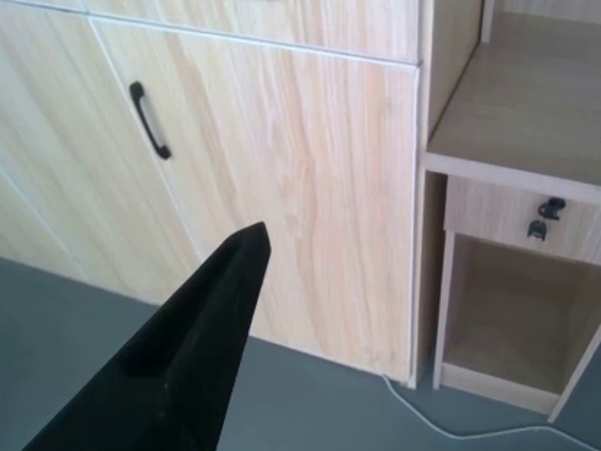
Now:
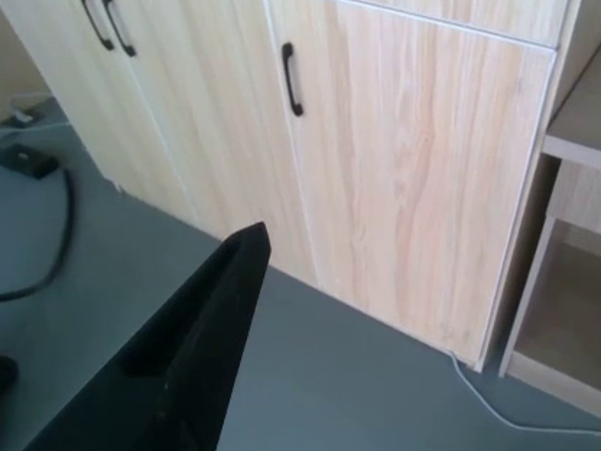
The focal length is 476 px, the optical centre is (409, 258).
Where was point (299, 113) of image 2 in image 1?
[166, 156]
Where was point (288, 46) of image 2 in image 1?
[136, 86]
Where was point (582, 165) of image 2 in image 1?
[469, 179]
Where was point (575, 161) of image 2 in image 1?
[461, 175]
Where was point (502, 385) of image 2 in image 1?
[438, 397]
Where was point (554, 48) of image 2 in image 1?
[415, 64]
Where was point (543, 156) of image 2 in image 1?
[429, 174]
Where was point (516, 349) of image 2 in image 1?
[445, 360]
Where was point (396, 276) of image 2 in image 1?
[309, 309]
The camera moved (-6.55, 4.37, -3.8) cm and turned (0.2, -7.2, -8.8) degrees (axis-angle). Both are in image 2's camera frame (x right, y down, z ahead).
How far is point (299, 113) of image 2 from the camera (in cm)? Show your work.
Same point in image 1: (166, 156)
Lens distortion: small
With the camera's turn undone = (166, 156) rotated by (-0.2, 7.2, 8.8) degrees = (254, 133)
Parallax in x = 254 - 299 = -45 px
Pixels from centre = 254 - 409 = -155 px
Depth = (focal length · move right - pixels from centre · move ahead) / parallax = (476 · (-6.55) - (-155) · (-3.8)) / (-45) = (-3117.8 - 589) / (-45) = -3706.8 / (-45) = 82.4 cm
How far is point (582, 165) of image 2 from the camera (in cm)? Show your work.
Same point in image 1: (469, 179)
Lens distortion: small
With the camera's turn undone = (469, 179) rotated by (-0.2, 7.2, 8.8) degrees = (542, 194)
Parallax in x = 542 - 582 = -40 px
Pixels from centre = 542 - 409 = 133 px
Depth = (focal length · move right - pixels from centre · move ahead) / parallax = (476 · (-6.55) - 133 · (-3.8)) / (-40) = (-3117.8 - (-505.4)) / (-40) = -2612.4 / (-40) = 65.3 cm
